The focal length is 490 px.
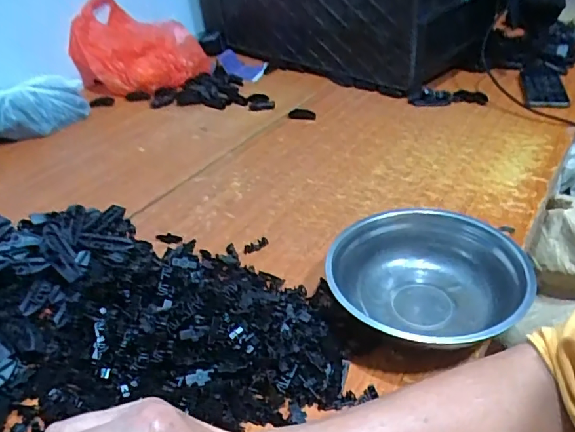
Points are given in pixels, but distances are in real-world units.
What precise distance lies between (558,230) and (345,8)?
65.7cm

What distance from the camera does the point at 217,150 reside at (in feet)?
2.987

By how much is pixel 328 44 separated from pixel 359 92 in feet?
0.482

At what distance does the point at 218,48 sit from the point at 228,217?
0.886 meters

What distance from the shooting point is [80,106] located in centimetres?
106.8

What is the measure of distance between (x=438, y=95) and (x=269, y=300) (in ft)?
2.355

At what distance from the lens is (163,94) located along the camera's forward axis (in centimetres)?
110.3

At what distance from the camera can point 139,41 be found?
1.244 meters

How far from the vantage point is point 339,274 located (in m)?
0.558

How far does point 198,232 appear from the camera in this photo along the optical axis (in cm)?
67.9

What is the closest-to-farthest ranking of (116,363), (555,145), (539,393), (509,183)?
(539,393), (116,363), (509,183), (555,145)

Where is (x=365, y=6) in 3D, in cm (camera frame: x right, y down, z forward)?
(17.2, -45.8, 109.9)

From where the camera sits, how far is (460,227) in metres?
0.570

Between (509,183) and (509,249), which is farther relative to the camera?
(509,183)

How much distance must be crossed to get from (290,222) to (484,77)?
760 millimetres

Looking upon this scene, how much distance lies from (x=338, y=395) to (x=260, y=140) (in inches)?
22.62

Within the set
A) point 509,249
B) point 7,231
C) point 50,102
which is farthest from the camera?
point 50,102

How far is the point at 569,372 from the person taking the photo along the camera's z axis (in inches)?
11.39

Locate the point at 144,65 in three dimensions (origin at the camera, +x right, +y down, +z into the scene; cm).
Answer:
(-32.1, -33.7, 114.6)

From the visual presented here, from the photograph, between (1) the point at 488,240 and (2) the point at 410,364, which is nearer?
(2) the point at 410,364

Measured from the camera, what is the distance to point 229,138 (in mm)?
944

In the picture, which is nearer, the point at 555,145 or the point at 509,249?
the point at 509,249

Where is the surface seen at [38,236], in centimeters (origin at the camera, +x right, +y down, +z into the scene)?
(-30.0, 2.6, 60.8)
